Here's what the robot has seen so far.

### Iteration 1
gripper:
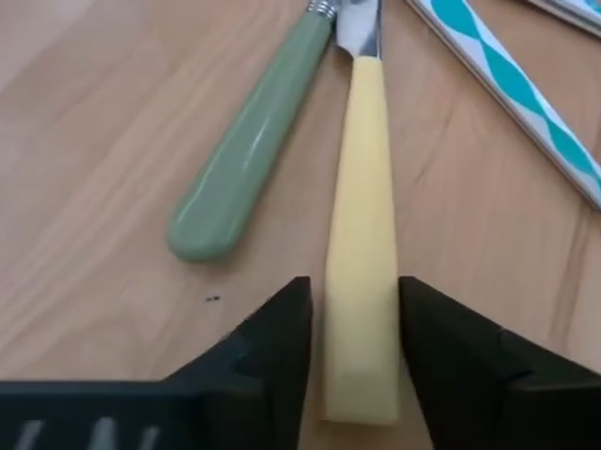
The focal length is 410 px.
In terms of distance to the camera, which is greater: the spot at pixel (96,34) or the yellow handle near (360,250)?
spot at pixel (96,34)
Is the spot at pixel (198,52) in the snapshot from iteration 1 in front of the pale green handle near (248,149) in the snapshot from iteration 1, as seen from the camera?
no

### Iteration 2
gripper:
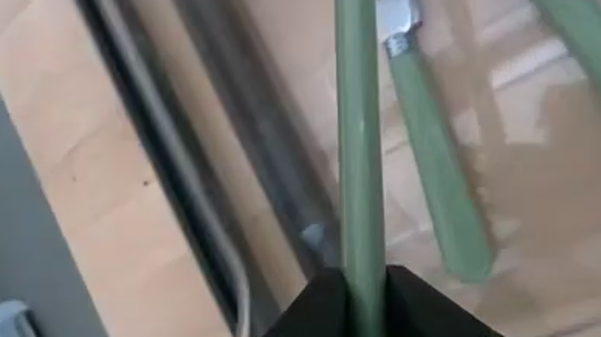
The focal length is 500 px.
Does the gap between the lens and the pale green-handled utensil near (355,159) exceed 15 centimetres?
no
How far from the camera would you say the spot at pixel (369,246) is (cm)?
9.9
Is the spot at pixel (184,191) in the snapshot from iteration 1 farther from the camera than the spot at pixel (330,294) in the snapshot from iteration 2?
yes
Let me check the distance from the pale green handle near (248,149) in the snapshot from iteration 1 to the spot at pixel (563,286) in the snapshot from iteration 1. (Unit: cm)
10.1
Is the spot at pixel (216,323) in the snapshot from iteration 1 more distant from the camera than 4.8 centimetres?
yes
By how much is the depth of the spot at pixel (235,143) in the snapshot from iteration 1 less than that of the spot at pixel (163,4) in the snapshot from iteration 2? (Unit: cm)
16.0
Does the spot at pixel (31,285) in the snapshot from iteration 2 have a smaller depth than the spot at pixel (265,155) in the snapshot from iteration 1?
no
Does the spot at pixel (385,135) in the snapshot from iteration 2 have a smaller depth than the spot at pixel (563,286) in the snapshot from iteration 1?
no
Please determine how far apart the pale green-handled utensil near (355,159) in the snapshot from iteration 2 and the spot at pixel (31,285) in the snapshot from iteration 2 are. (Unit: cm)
211.3
